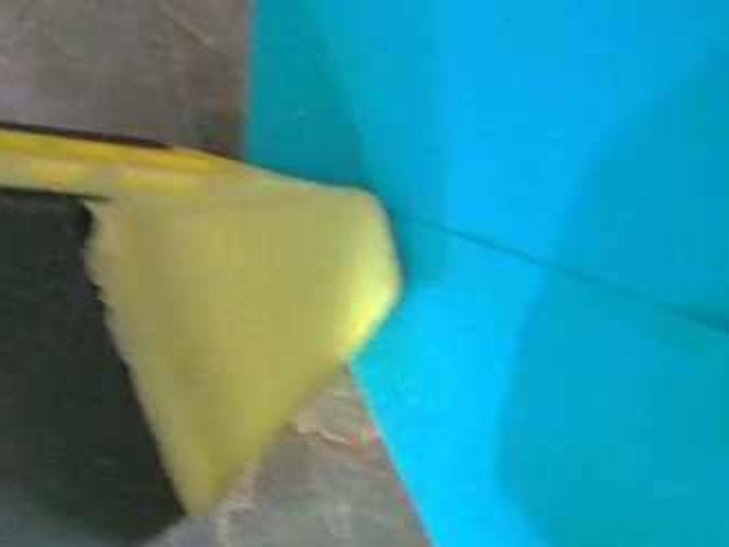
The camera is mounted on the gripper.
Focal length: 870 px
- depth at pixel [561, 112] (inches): 3.7
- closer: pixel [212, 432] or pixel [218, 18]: pixel [212, 432]
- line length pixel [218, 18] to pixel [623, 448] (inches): 3.3
